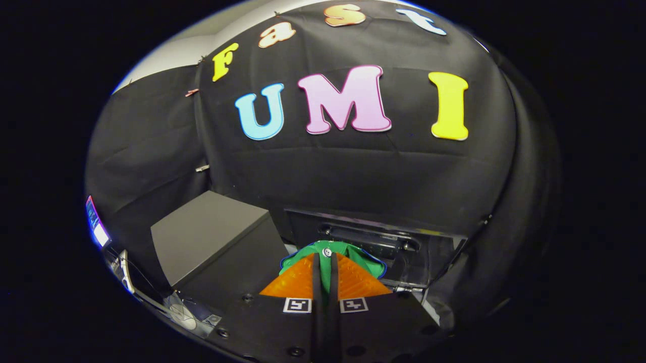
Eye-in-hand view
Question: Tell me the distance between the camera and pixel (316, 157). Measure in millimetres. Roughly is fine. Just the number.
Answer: 774

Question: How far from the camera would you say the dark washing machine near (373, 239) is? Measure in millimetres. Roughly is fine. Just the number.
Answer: 293

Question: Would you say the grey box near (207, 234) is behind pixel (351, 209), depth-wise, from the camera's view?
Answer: nope

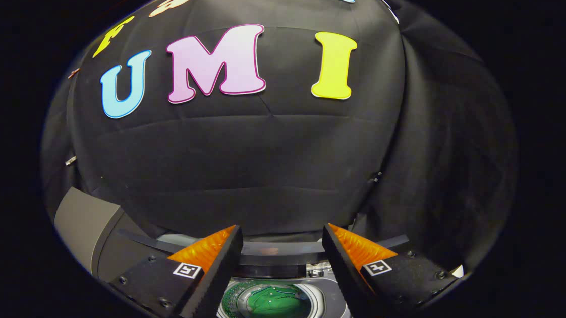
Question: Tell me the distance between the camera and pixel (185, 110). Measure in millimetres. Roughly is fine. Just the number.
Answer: 492

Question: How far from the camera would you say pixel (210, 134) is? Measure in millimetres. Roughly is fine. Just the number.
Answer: 550

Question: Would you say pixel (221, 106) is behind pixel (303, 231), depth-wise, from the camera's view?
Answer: nope

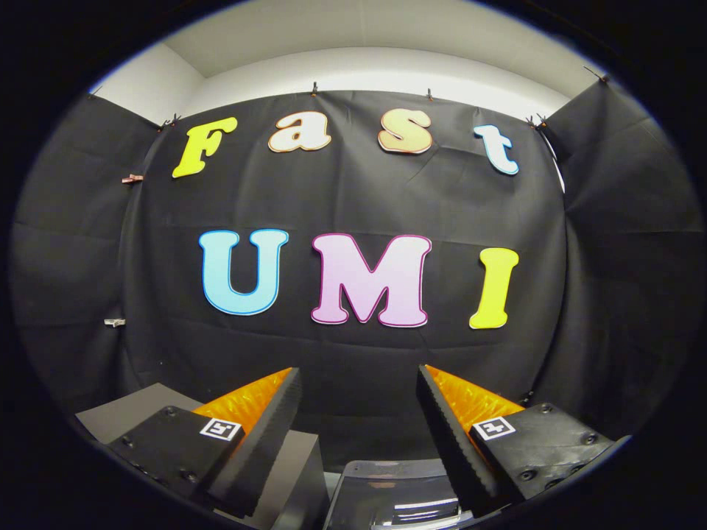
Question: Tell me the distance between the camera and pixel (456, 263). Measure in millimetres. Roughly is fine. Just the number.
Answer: 705

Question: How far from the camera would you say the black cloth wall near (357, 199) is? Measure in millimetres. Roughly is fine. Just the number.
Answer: 731

